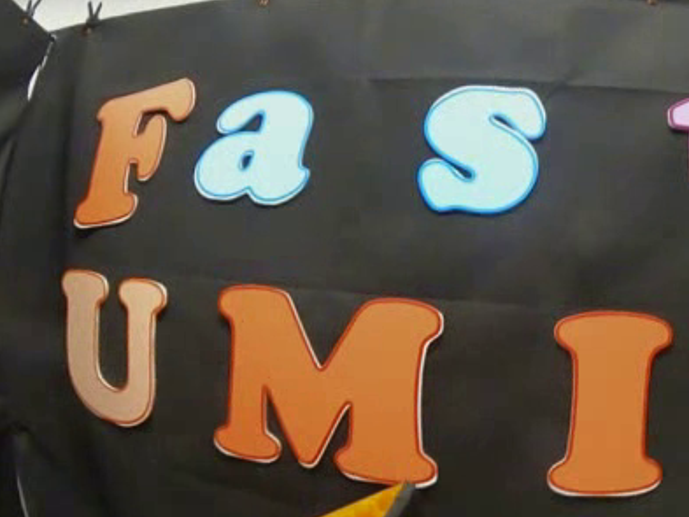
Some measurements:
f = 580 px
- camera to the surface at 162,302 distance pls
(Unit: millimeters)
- Approximately 930 mm
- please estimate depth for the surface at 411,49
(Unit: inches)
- Approximately 37.4 in
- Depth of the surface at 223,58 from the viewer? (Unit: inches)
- Approximately 41.1 in
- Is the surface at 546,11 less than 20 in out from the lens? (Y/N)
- N
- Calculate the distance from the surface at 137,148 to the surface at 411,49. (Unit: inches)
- Approximately 21.9 in
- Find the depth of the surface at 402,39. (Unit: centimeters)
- Approximately 96.2 cm
